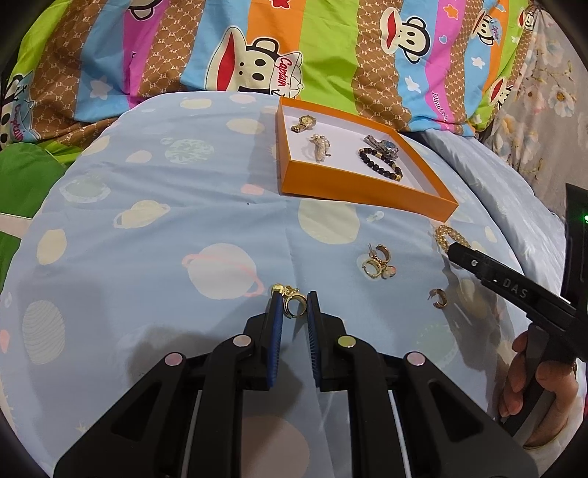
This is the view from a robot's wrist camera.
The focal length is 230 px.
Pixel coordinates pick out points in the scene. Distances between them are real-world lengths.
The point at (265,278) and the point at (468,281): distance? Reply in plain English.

20.4 centimetres

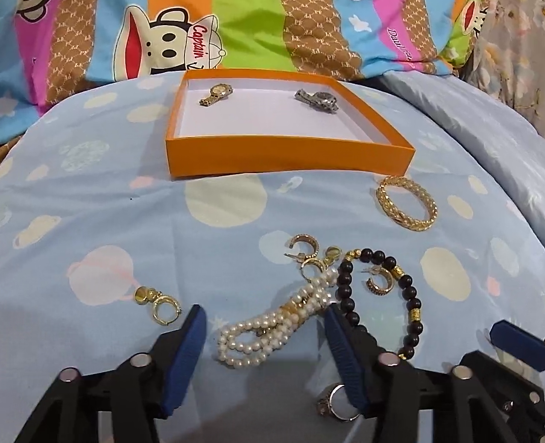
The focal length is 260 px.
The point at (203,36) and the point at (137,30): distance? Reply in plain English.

13.3 centimetres

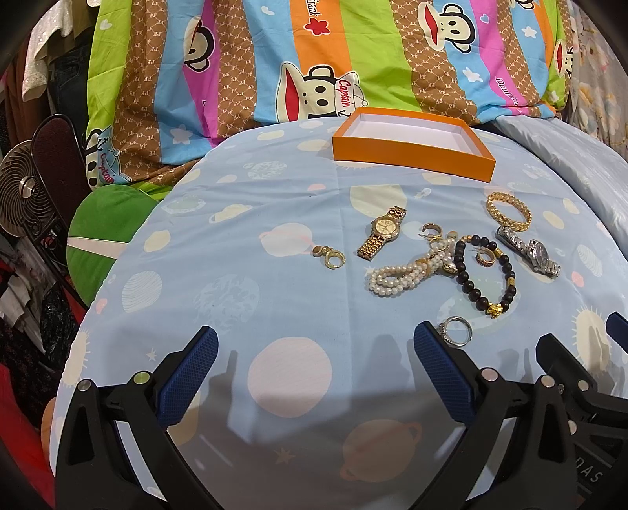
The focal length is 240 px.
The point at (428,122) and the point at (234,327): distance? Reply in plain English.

44.8 centimetres

